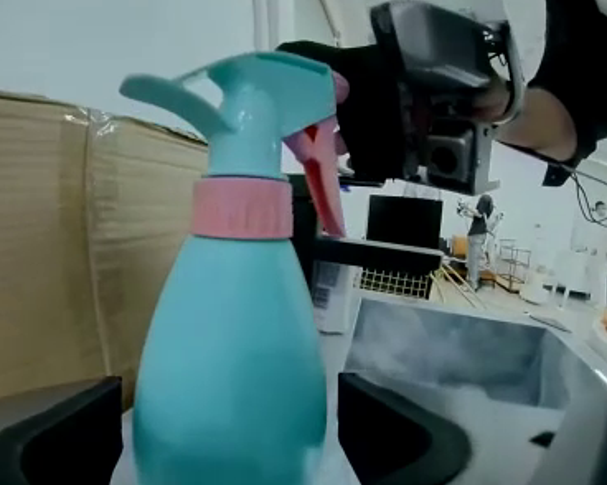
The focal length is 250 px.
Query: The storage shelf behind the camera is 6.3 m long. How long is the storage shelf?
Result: The storage shelf is 6.3 m long.
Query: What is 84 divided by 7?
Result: It is 12.
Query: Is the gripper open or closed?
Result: The gripper is open, with its jaws apart on either side of the bottle.
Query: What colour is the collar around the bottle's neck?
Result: The collar is pink.
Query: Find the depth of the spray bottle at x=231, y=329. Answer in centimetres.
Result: roughly 6.5 cm
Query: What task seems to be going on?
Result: A gripper seems to be picking up or handling a spray bottle beside a sink-like basin.
